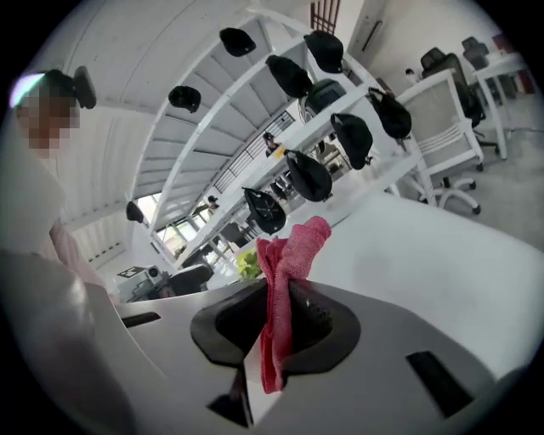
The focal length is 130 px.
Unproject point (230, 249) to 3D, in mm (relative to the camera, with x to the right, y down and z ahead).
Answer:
(-1044, 728, 2679)

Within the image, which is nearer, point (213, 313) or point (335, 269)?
point (213, 313)

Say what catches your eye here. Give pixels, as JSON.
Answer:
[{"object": "red cloth", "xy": [290, 254]}]

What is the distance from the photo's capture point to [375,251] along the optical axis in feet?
0.82

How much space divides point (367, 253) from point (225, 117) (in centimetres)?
93.1

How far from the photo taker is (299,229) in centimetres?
11.6

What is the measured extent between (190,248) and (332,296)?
106.3 cm

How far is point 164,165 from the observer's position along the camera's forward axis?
1.00 metres

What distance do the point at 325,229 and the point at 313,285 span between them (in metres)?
0.05

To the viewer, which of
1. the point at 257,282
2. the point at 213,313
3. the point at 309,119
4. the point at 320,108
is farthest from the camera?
the point at 309,119

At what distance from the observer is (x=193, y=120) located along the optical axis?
845 millimetres

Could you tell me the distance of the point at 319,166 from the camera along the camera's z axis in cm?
50.4

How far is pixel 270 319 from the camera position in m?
0.09

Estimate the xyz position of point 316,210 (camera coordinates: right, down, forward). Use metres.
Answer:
(0.248, -0.039, 0.813)

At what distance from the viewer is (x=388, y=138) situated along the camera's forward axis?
0.73 m

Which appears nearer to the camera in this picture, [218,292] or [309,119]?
[218,292]

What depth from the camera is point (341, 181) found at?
3.207 feet

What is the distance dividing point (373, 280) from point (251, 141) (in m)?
1.29
